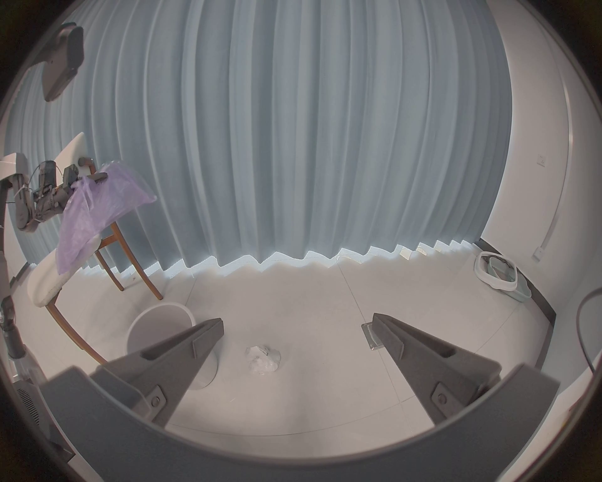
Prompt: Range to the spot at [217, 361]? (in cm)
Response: 45.6 cm.

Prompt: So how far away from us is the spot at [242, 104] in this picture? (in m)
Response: 0.486 m.

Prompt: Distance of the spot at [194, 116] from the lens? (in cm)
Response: 44.4 cm.

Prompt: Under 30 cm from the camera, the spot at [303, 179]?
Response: Nope.

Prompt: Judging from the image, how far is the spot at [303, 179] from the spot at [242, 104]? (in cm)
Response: 39.3 cm.

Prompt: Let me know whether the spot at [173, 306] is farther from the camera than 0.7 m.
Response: Nope.

